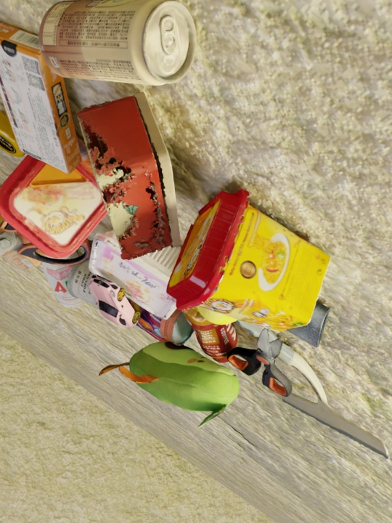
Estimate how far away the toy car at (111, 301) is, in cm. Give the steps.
Opposite edges: (92, 275), (133, 327)
Actual size ≈ 9.5 cm
Size in the image = sqrt((133 - 92)^2 + (327 - 275)^2) = 66 px
Focal length ≈ 670 px
Distance = focal length * actual size / size in the image = 670 * 9.5 / 66 = 96.4 cm
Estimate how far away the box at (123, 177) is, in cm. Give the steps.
Opposite edges: (112, 100), (157, 251)
Actual size ≈ 14.9 cm
Size in the image = sqrt((157 - 112)^2 + (251 - 100)^2) = 158 px
Distance = focal length * actual size / size in the image = 670 * 14.9 / 158 = 63.2 cm
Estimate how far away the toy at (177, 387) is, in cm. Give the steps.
Opposite edges: (100, 372), (238, 391)
Actual size ≈ 21.0 cm
Size in the image = sqrt((238 - 100)^2 + (391 - 372)^2) = 139 px
Distance = focal length * actual size / size in the image = 670 * 21.0 / 139 = 101.2 cm
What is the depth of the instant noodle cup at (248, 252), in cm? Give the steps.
Opposite edges: (183, 241), (321, 286)
Actual size ≈ 14.2 cm
Size in the image = sqrt((321 - 183)^2 + (286 - 241)^2) = 145 px
Distance = focal length * actual size / size in the image = 670 * 14.2 / 145 = 65.6 cm
